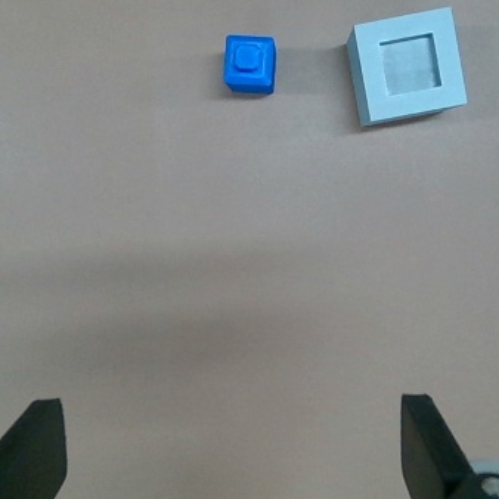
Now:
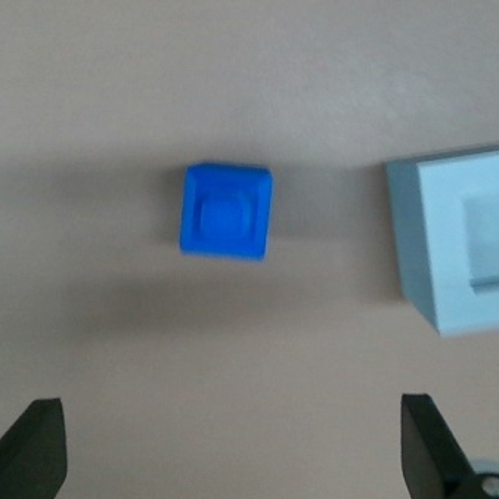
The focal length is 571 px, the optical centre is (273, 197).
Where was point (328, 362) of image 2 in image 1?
[317, 168]
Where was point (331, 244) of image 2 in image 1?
[316, 95]
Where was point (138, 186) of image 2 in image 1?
[200, 65]
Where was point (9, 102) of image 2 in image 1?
[125, 19]
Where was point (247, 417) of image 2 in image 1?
[269, 204]
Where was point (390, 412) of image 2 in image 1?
[357, 199]
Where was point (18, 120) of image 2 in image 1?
[130, 29]
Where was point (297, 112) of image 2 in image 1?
[292, 17]
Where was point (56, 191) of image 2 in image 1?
[152, 70]
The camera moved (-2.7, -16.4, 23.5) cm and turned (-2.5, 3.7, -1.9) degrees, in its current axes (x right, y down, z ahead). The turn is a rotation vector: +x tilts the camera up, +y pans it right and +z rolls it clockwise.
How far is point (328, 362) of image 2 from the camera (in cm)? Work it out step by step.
Match in image 1: (317, 168)
Lens distortion: small
Corrected for the turn = (317, 168) rotated by (2.5, -3.7, 1.9) degrees = (281, 144)
Disparity in y = 144 - 362 = -218 px
Pixels from centre = 144 - 197 = -53 px
Depth = (focal length × move down - pixels from centre × move ahead) / disparity = (571 × (-16.4) - (-53) × 23.5) / (-218) = (-9364.4 - (-1245.5)) / (-218) = -8118.9 / (-218) = 37.2 cm
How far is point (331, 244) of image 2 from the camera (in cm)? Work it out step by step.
Match in image 1: (316, 95)
Lens distortion: small
Corrected for the turn = (316, 95) rotated by (2.5, -3.7, 1.9) degrees = (283, 70)
Disparity in y = 70 - 244 = -174 px
Pixels from centre = 70 - 197 = -127 px
Depth = (focal length × move down - pixels from centre × move ahead) / disparity = (571 × (-16.4) - (-127) × 23.5) / (-174) = (-9364.4 - (-2984.5)) / (-174) = -6379.9 / (-174) = 36.7 cm
